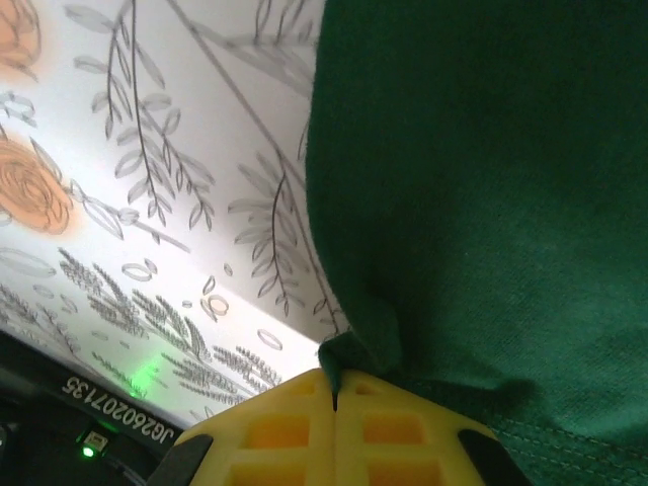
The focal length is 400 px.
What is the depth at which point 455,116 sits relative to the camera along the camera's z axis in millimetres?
61

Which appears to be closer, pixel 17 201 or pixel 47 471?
pixel 17 201

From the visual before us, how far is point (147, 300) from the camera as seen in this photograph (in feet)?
0.364

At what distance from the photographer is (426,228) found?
72mm

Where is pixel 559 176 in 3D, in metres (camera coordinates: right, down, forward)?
(0.036, -0.010, 0.061)

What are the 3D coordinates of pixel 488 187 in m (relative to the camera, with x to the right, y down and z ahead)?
(0.027, -0.009, 0.065)

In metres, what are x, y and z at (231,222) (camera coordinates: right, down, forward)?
(-0.021, -0.005, 0.086)

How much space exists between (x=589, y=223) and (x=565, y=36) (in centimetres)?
2.9

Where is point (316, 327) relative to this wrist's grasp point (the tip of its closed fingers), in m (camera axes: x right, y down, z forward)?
(-0.005, -0.013, 0.005)

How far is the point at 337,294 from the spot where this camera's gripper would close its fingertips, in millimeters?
25

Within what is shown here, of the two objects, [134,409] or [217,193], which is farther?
[134,409]

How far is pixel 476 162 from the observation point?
6.4cm

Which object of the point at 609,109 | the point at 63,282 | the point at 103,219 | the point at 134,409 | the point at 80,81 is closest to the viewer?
the point at 609,109

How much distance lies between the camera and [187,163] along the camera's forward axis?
80mm

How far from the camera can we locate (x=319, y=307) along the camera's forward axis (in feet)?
0.309

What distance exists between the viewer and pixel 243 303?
0.101 meters

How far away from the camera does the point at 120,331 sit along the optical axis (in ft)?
0.407

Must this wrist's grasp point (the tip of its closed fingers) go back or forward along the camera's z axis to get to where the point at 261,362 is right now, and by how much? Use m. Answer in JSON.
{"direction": "forward", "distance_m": 0.020}

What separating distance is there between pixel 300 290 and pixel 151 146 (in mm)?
45

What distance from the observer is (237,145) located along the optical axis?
0.075 m

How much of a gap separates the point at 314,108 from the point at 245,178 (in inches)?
0.83

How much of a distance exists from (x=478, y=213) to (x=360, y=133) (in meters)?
0.024

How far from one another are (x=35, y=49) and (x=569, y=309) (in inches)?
4.41

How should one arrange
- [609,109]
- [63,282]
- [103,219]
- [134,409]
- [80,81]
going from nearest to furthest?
[609,109] < [80,81] < [103,219] < [63,282] < [134,409]

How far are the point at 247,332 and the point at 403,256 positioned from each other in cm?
5.3

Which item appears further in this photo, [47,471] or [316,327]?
[47,471]

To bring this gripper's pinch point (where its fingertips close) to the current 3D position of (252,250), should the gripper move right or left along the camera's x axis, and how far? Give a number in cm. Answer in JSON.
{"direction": "left", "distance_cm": 1.9}
